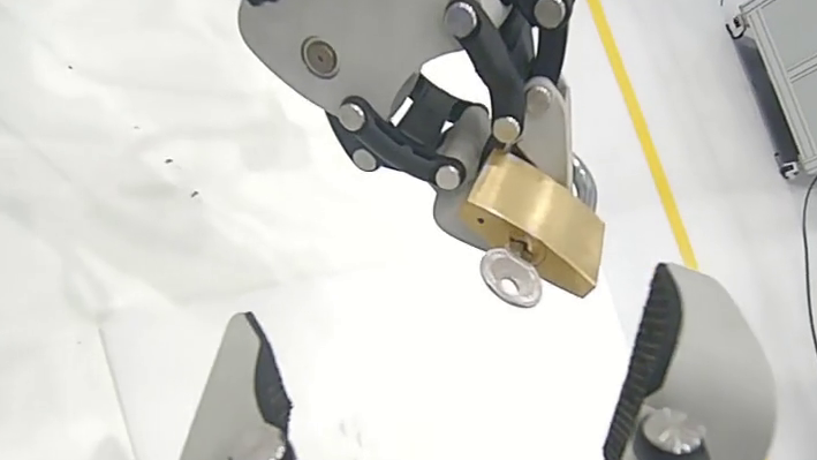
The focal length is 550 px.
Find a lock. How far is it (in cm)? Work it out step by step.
Position in the image: (536, 220)
Opposite edges: (473, 183), (600, 258)
Span in pixels = √((600 - 473)² + (258 - 183)²) = 147 px
Real span ≈ 4.4 cm
Distance from the camera = focal length · real span / span in pixels = 550 · 4.4 / 147 = 16.5 cm
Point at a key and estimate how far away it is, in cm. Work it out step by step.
Position in the image: (512, 274)
Opposite edges: (488, 250), (534, 305)
Span in pixels = √((534 - 488)² + (305 - 250)²) = 72 px
Real span ≈ 2.0 cm
Distance from the camera = focal length · real span / span in pixels = 550 · 2.0 / 72 = 15.3 cm
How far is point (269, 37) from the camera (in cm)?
15.3
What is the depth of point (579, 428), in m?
0.449
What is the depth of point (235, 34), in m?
0.364
